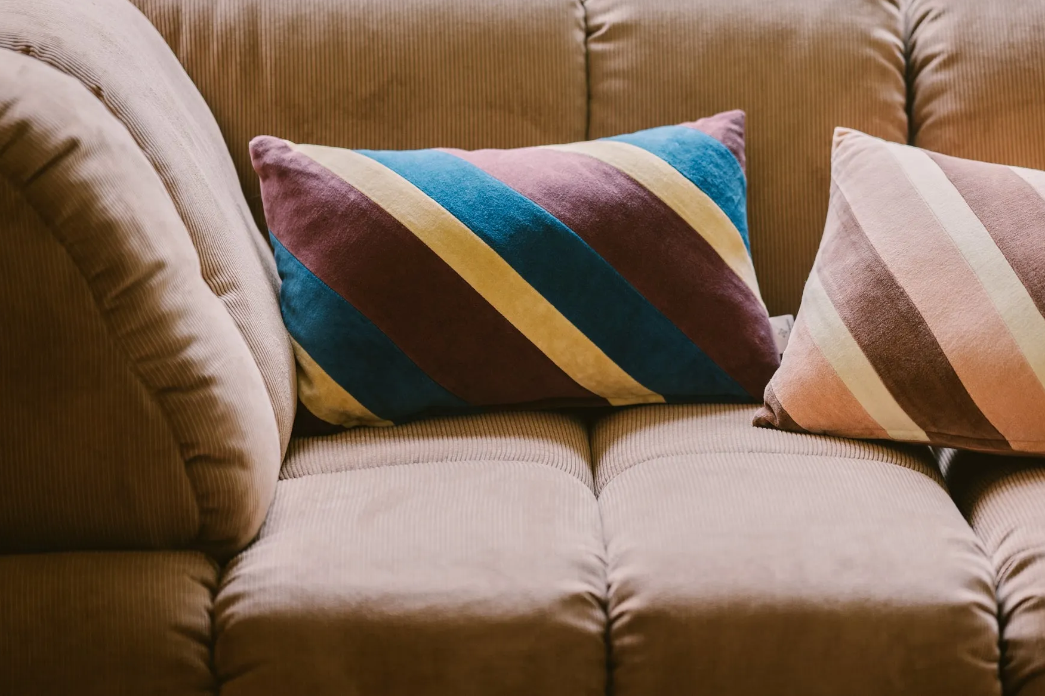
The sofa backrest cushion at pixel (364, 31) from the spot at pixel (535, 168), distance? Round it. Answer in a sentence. As the crow flies, the sofa backrest cushion at pixel (364, 31) to the spot at pixel (535, 168) is 1 foot.
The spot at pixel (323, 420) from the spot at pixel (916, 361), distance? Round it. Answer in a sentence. As the crow flies, the spot at pixel (323, 420) to the spot at pixel (916, 361) is 2 feet.
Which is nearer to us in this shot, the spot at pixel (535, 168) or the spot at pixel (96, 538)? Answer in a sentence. The spot at pixel (535, 168) and the spot at pixel (96, 538) differ in depth, and the closer of them is the spot at pixel (96, 538).
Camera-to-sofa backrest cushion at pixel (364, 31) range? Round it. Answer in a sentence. Seen from the camera, the sofa backrest cushion at pixel (364, 31) lies at a depth of 7 feet.
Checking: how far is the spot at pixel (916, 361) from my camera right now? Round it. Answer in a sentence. Measured from the camera, the spot at pixel (916, 361) is 6 feet away.
